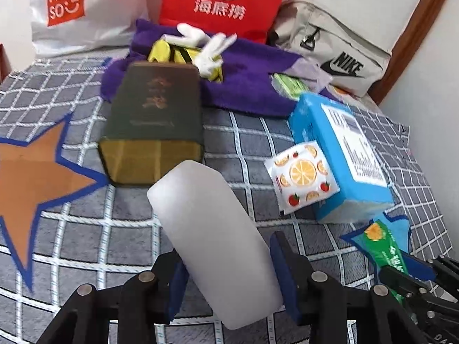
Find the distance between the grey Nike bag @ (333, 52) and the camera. 0.376 meters
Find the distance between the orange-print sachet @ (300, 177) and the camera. 0.201 meters
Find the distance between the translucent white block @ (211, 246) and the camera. 0.091 meters
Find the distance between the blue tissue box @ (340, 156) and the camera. 0.192 meters
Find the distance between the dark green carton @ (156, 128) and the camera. 0.138 meters
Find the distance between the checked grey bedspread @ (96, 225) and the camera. 0.146 meters
